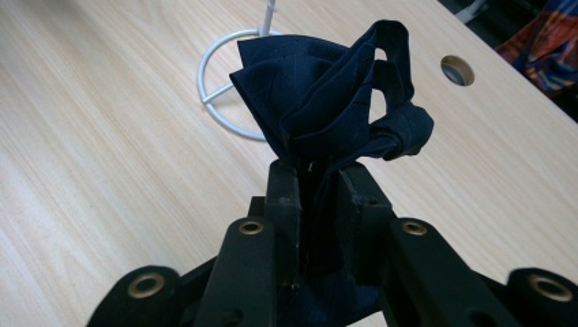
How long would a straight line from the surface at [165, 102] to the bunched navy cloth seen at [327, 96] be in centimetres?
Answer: 22.8 centimetres
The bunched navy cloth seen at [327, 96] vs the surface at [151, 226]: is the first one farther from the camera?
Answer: No
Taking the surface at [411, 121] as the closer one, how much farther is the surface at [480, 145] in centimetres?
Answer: 24.1 centimetres
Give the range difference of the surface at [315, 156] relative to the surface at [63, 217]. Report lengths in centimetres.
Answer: -12.7 centimetres
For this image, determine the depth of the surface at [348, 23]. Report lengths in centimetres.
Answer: 37.1 centimetres
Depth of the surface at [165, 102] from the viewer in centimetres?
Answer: 27.9 centimetres
